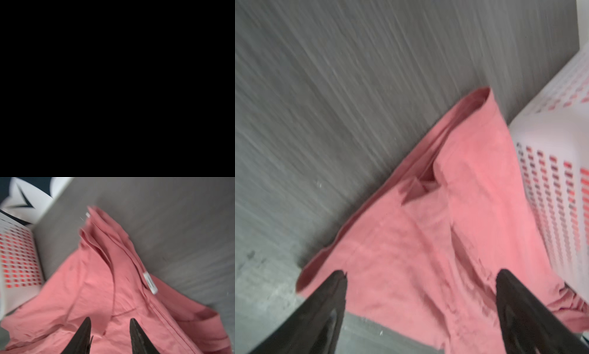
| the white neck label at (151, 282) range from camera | 15.4 cm. |
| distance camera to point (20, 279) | 21.3 cm. |
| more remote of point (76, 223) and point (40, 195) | Point (40, 195). |
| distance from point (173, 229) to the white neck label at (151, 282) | 8.0 cm. |
